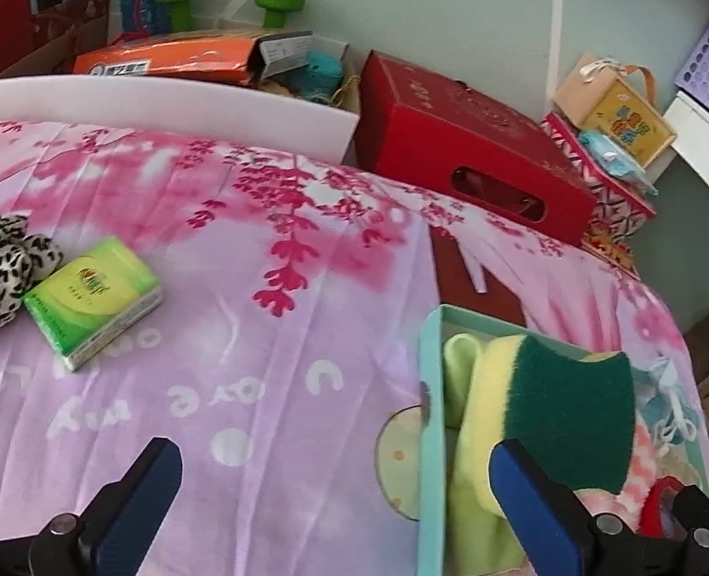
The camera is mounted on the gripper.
[INFO] depth to the teal-rimmed tray near <427, 468>: 175 mm
[INFO] Distance (the green-and-yellow sponge near <570, 411>, the green tissue pack near <93, 294>): 227 mm
[INFO] the green-and-yellow sponge near <570, 411> camera depth: 145 mm
[INFO] the point at <39, 170> distance from viewpoint: 221 mm
[INFO] sensor-to-pink bedsheet near <207, 355> distance: 187 mm
